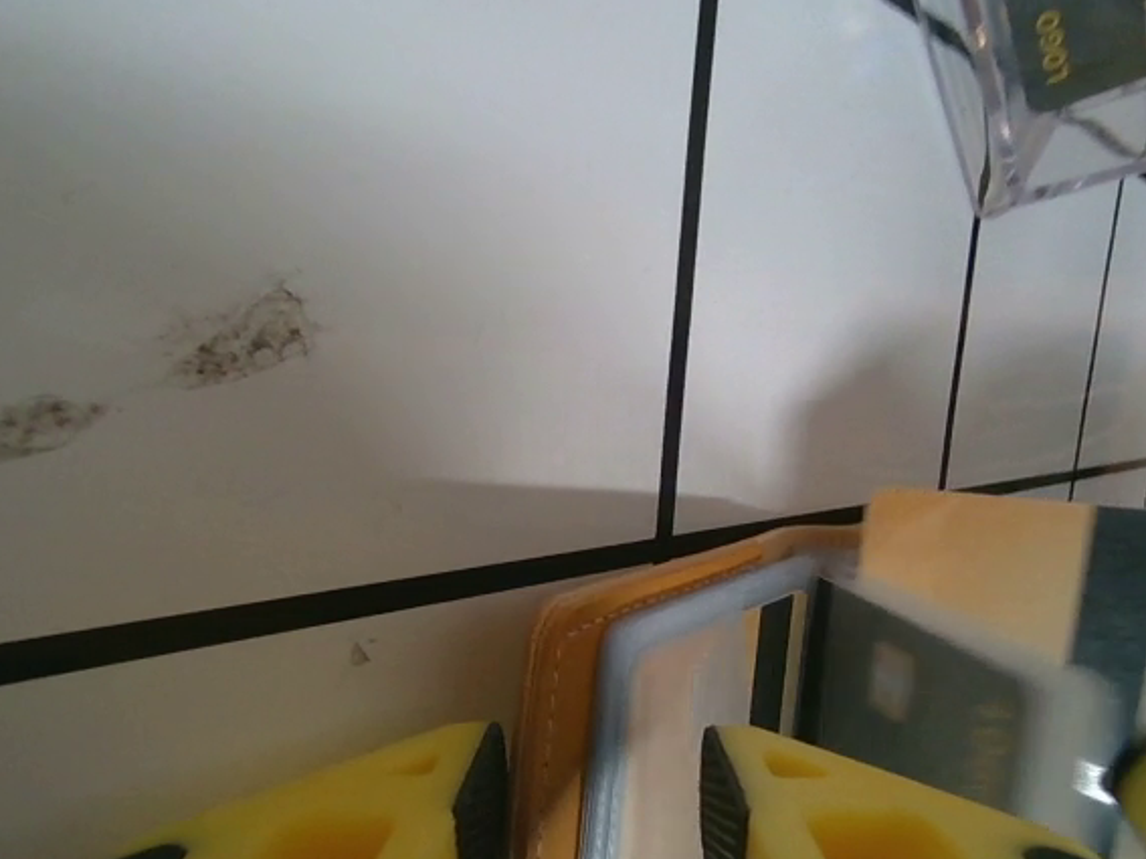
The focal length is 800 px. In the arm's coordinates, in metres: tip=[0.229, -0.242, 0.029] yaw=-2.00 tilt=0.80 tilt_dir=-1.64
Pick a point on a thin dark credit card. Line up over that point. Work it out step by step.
Thin dark credit card: at (1092, 39)
Spot straight below the gripper: (550, 729)
Gap right in the image: about 0.137 m
Gap up in the image: about 0.105 m
Image right, in the arm's axes = (cos(yaw), sin(yaw)) = (cos(-2.00), sin(-2.00)) = (-0.416, -0.909)
Image up, in the arm's axes = (-sin(yaw), cos(yaw)) = (0.909, -0.416)
Move = gap right * image right + gap up * image up = 0.137 * (-0.416, -0.909) + 0.105 * (0.909, -0.416) = (0.038, -0.168) m
Goal = tip + move = (0.229, -0.242) + (0.038, -0.168) = (0.267, -0.410) m
Distance to move = sqrt(0.038^2 + (-0.168)^2) = 0.172 m
Lined up before the move (within 0.02 m)? 0.172 >= 0.02, so no
